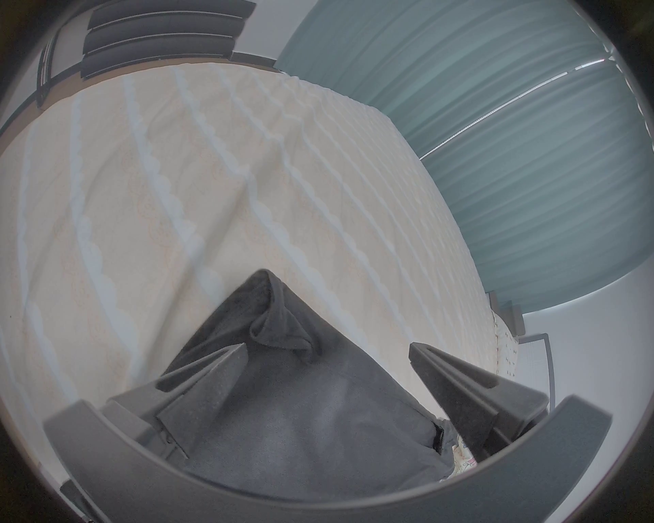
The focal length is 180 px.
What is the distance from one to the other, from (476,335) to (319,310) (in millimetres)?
730

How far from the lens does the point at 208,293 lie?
113 mm

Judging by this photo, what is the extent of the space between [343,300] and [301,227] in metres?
0.090

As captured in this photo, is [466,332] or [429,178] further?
[429,178]

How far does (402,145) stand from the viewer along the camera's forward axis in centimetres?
68.7

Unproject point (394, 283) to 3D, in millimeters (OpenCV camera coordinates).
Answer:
(105, 34, 259)

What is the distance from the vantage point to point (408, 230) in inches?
14.06

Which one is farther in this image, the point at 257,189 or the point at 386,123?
the point at 386,123

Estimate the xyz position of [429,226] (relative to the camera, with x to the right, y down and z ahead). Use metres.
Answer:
(0.304, -0.101, 0.470)

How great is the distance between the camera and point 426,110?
866 mm

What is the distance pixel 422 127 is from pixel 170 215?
4.795 feet

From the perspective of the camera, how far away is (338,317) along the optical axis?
17.6cm

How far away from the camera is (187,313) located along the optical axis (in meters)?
0.100

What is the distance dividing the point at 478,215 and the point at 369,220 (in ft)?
4.408

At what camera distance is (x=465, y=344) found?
1.369ft

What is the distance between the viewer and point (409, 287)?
28.5 cm

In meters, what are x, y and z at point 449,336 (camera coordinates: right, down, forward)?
(0.291, 0.178, 0.347)

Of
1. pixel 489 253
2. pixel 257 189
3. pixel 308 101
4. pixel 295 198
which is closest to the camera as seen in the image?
pixel 257 189

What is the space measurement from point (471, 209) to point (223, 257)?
1.533 meters

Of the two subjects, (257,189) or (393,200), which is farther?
(393,200)

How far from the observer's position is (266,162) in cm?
18.2

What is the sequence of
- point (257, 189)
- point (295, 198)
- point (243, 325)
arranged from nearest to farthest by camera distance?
point (243, 325) → point (257, 189) → point (295, 198)

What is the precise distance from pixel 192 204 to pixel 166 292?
75mm
